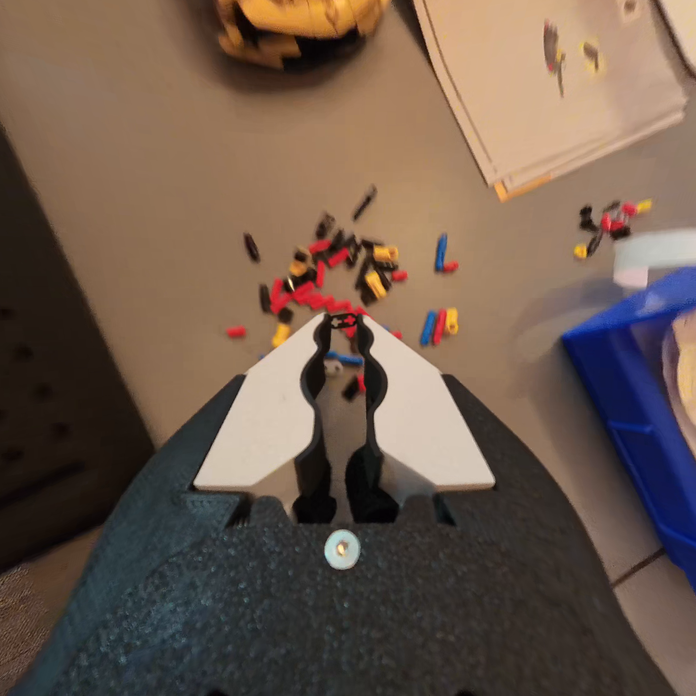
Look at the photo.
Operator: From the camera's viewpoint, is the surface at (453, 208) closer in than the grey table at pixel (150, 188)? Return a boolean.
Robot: false
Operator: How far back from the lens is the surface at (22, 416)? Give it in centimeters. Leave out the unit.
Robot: 14.3
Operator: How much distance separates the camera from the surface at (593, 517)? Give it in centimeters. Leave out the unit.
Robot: 21.1
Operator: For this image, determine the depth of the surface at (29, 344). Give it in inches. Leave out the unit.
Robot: 5.8
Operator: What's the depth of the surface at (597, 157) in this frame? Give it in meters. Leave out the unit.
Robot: 0.228
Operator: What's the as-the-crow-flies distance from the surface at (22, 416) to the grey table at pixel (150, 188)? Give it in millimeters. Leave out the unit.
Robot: 141
